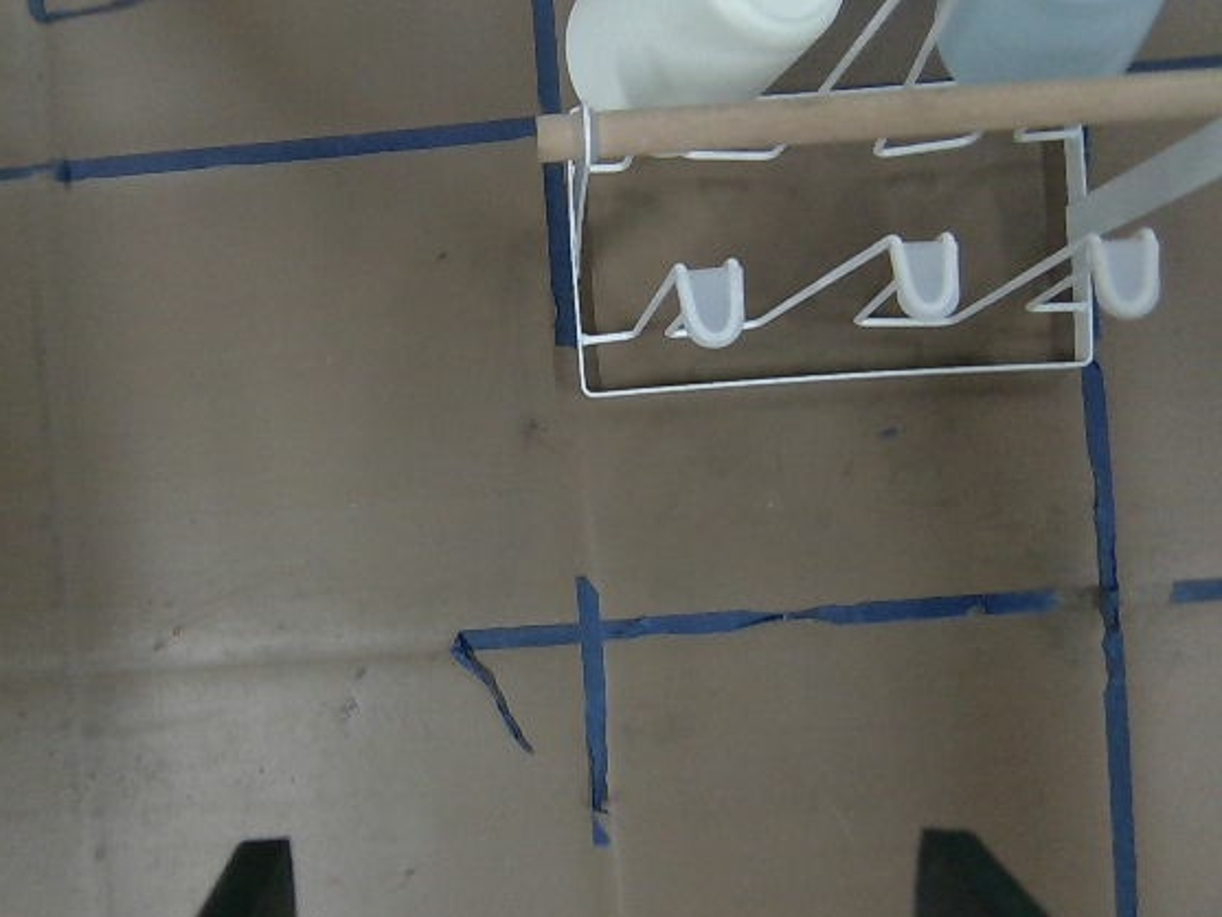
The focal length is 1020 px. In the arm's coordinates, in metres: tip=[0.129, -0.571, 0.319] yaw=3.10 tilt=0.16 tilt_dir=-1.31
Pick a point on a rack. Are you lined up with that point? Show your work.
Rack: pixel (711, 303)
Going straight down, the gripper lands at: (587, 641)
Gap right in the image ≈ 0.040 m
Gap up in the image ≈ 0.121 m
Image right, in the arm's axes = (cos(yaw), sin(yaw)) = (cos(3.10), sin(3.10)) = (-0.999, 0.042)
Image up, in the arm's axes = (-sin(yaw), cos(yaw)) = (-0.042, -0.999)
Move = gap right × image right + gap up × image up = 0.040 × (-0.999, 0.042) + 0.121 × (-0.042, -0.999) = (-0.045, -0.119) m
New position = tip + move = (0.129, -0.571) + (-0.045, -0.119) = (0.084, -0.690) m
Length of the move = √((-0.045)² + (-0.119)²) = 0.127 m
Lined up (within 0.02 m)? 0.127 ≥ 0.02, so no
